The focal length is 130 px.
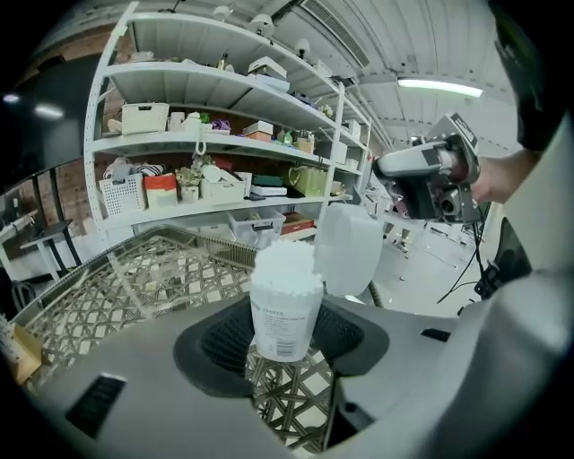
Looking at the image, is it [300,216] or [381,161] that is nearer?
[381,161]

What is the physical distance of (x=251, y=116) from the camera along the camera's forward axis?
114.7cm

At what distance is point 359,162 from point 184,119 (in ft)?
7.919

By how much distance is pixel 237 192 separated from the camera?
818mm

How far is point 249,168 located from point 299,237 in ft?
3.089

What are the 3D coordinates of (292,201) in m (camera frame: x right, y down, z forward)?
(0.089, -0.260, 1.211)

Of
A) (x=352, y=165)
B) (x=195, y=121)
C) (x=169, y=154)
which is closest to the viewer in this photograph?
(x=195, y=121)

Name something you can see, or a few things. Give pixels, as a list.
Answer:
- small clear cotton swab container (285, 309)

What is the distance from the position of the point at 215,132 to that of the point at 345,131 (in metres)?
1.465

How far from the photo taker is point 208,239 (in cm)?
33.1

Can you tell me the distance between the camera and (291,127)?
1470 mm

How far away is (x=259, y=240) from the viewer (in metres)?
1.099

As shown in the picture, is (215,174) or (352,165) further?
(352,165)

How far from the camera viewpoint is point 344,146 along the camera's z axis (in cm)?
145.0

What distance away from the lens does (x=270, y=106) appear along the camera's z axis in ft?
3.000

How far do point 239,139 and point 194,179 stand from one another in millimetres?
392

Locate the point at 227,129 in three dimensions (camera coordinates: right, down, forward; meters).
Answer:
(-0.367, -0.663, 0.736)

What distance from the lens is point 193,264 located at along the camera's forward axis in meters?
0.250
